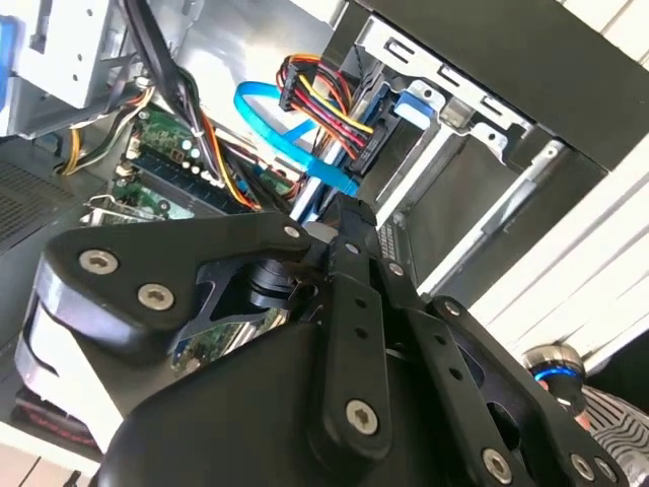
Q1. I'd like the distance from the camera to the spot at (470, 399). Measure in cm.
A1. about 8.1 centimeters

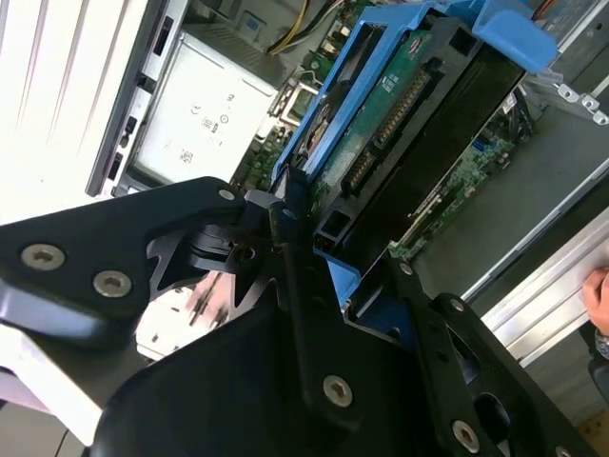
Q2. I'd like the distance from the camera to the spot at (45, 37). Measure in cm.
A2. about 42.1 centimeters

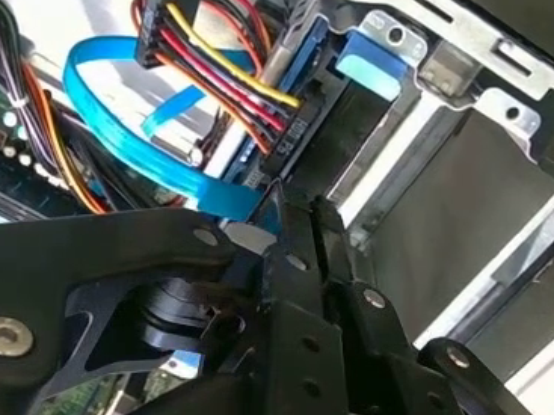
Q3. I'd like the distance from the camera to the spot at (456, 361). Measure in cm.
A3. about 11.9 centimeters

